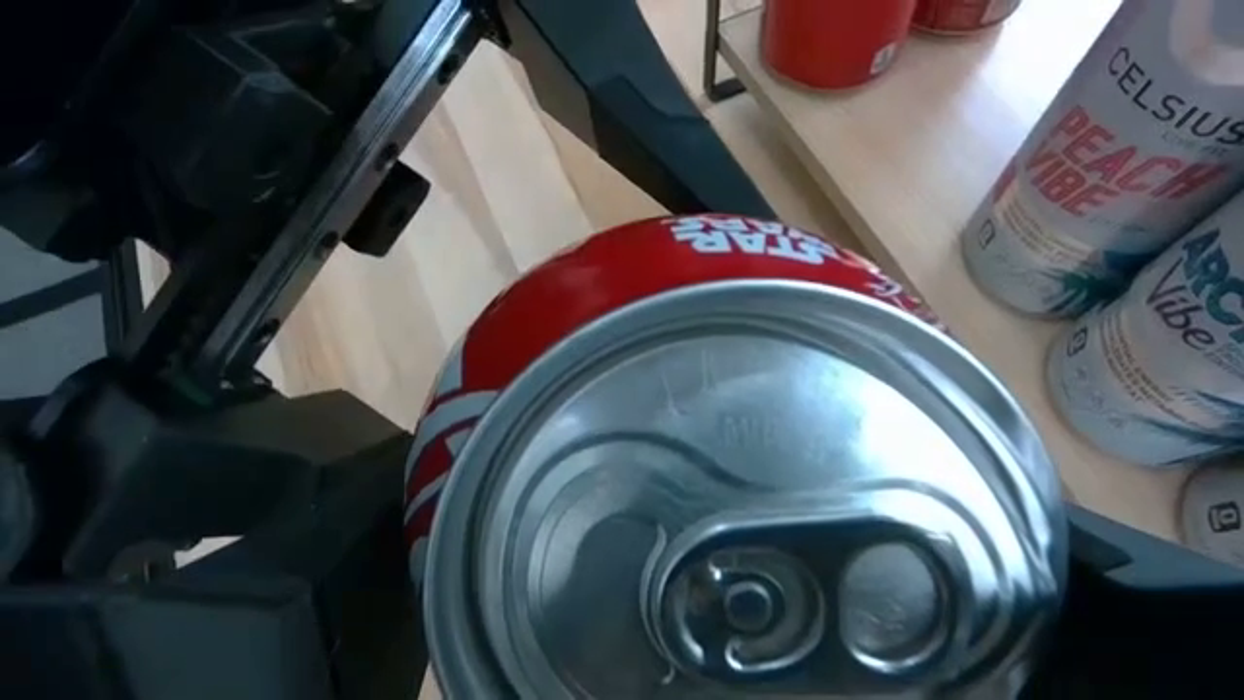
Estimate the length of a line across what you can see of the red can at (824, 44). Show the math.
True size ~ 5.6 cm
Edges: (762, 44), (900, 44)
Size in pixels = 900 - 762 = 138 px
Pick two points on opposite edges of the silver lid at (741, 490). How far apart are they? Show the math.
True size ~ 5.6 cm
Edges: (446, 490), (1058, 490)
Size in pixels = 1058 - 446 = 612 px
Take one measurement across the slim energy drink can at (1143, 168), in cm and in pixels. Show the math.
True size ~ 5.0 cm
Edges: (1053, 104), (1205, 212)
Size in pixels = sqrt((1205 - 1053)**2 + (212 - 104)**2) = 186 px
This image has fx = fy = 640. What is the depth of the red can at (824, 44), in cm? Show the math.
Distance = focal length * true size / size in pixels = 640 * 5.6 / 138 = 26.0 cm
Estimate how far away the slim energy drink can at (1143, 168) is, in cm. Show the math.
Distance = focal length * true size / size in pixels = 640 * 5.0 / 186 = 17.2 cm
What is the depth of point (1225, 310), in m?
0.149
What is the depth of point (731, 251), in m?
0.068
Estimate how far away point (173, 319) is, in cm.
11.2
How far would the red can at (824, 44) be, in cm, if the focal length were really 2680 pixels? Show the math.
Distance = focal length * true size / size in pixels = 2680 * 5.6 / 138 = 108.8 cm
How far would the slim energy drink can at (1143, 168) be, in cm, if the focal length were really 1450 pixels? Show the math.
Distance = focal length * true size / size in pixels = 1450 * 5.0 / 186 = 39.0 cm
